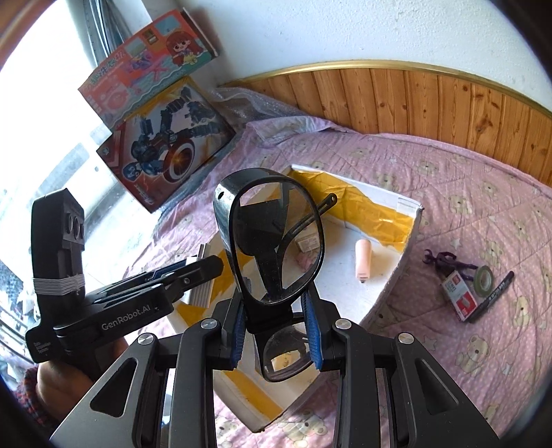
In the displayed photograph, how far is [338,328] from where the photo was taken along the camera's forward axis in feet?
0.247

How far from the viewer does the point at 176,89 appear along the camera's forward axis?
60.0cm

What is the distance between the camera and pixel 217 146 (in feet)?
2.420

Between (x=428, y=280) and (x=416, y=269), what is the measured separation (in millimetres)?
28

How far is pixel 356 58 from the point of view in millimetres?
395

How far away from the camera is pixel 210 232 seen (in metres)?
0.500

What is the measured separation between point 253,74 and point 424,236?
75.0cm

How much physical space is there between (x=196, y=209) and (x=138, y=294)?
0.512 metres

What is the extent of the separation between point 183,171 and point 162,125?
192 mm

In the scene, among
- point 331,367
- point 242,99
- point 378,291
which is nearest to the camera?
point 331,367

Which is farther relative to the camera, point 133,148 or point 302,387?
point 133,148

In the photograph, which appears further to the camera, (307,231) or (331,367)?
(307,231)

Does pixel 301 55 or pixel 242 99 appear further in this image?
pixel 242 99

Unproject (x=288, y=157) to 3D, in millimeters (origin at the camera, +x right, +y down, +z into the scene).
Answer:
(43, -205, 592)

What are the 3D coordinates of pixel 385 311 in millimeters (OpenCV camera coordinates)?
(161, 119, 259)

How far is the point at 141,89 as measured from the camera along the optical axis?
536mm

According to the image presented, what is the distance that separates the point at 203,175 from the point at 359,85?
1.851ft

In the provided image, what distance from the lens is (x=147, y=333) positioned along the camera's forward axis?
0.223 feet

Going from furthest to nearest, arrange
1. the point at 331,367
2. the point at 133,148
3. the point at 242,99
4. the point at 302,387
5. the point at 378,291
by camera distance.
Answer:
1. the point at 242,99
2. the point at 133,148
3. the point at 378,291
4. the point at 302,387
5. the point at 331,367

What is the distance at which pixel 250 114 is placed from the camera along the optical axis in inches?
27.54

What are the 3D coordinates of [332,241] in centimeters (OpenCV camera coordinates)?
(10.4, 2.3, 36.9)

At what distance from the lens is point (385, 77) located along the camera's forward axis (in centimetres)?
38.5

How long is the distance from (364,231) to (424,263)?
0.390 ft
